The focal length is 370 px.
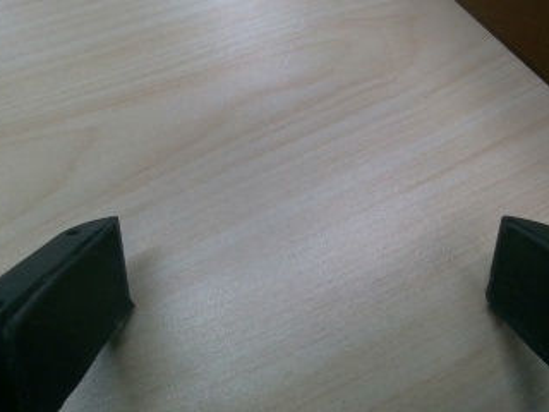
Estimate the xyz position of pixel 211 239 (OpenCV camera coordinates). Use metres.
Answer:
(-0.018, 0.010, 0.106)

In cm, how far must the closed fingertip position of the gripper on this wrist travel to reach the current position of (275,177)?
1.8

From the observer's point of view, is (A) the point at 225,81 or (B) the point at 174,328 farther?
(A) the point at 225,81

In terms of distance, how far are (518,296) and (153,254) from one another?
0.090 metres

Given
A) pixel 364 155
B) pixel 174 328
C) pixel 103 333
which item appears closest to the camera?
pixel 103 333

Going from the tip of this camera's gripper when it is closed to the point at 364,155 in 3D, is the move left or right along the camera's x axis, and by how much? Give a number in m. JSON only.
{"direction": "right", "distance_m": 0.021}

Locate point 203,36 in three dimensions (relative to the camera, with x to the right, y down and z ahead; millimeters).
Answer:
(-28, -65, 143)

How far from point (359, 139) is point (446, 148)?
1.12 inches

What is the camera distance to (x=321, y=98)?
5.11 inches

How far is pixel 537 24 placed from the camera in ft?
0.416

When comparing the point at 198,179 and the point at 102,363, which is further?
the point at 198,179

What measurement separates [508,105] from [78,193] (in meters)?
0.145

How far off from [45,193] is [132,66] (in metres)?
0.056

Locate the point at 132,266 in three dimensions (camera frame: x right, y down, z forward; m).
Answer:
(-0.039, 0.017, 0.103)

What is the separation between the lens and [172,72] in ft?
0.441

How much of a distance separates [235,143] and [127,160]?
1.37 inches

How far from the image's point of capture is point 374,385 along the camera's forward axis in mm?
90

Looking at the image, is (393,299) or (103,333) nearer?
(103,333)

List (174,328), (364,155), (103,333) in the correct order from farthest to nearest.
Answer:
(364,155)
(174,328)
(103,333)

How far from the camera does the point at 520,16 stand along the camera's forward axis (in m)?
0.131

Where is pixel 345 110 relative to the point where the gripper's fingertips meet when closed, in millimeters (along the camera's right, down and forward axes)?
(16, -40, 14)

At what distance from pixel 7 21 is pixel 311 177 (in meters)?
0.138

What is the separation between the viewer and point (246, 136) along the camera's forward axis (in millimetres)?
122

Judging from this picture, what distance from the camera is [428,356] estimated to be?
0.093 m

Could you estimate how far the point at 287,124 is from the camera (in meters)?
0.125

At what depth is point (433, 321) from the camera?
0.097 metres

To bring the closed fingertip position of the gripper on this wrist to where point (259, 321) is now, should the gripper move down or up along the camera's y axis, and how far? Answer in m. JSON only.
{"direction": "down", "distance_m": 0.022}
